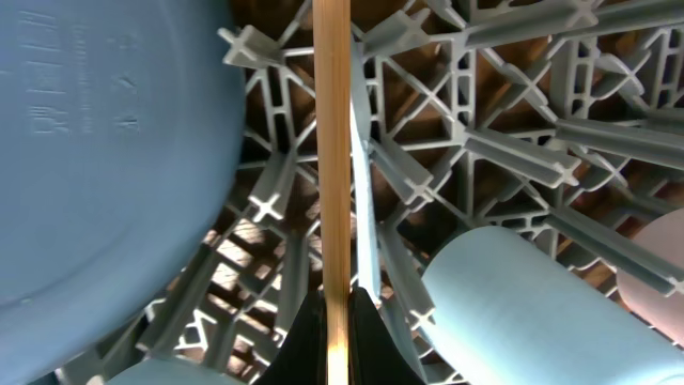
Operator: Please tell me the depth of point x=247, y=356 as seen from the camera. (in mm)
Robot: 246
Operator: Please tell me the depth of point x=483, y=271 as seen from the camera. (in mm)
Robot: 156
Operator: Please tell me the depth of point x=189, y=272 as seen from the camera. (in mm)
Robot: 191
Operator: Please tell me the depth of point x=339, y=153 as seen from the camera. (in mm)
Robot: 83
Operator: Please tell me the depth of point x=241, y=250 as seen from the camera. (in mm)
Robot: 220
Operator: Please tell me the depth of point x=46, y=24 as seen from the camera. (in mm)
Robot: 82
